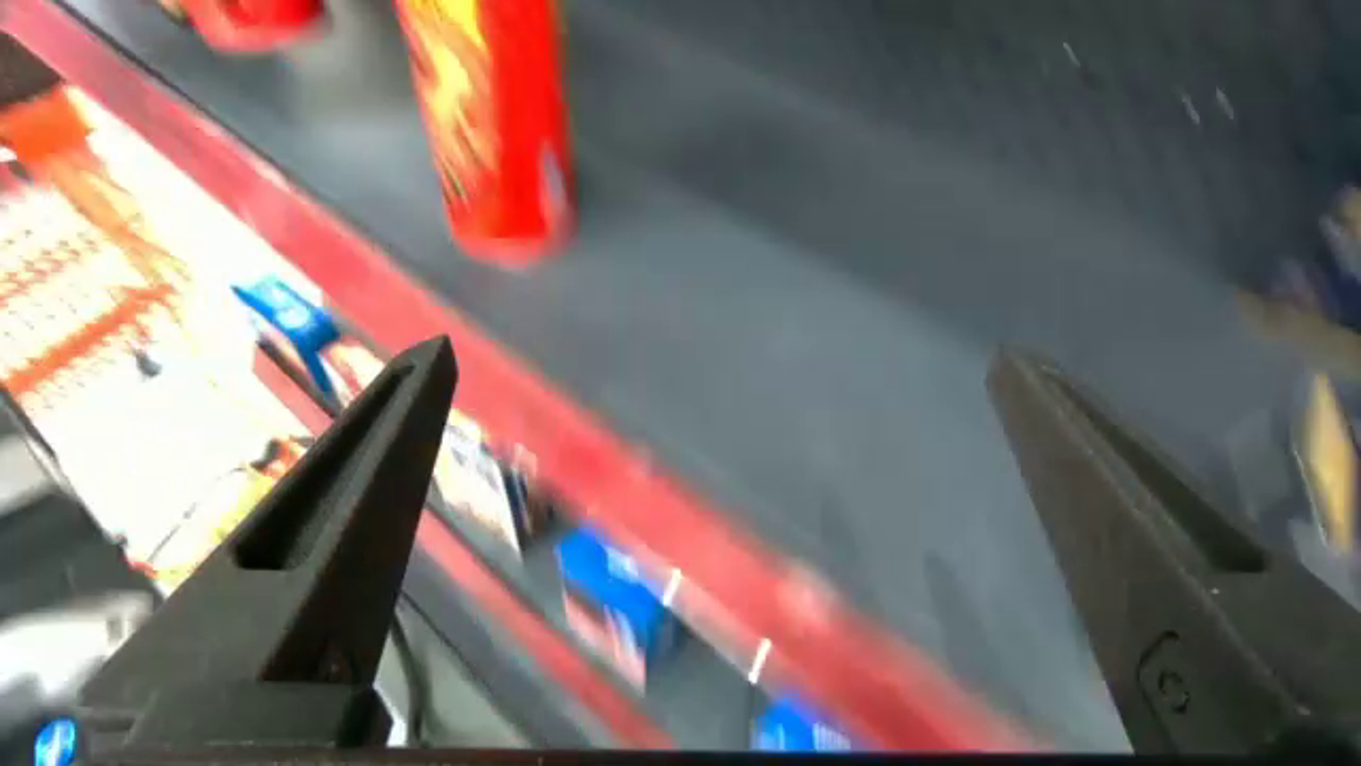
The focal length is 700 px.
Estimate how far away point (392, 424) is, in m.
0.10
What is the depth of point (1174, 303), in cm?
34.3
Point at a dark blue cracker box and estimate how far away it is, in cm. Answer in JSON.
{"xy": [622, 618], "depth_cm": 52.0}
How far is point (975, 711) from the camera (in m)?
0.22
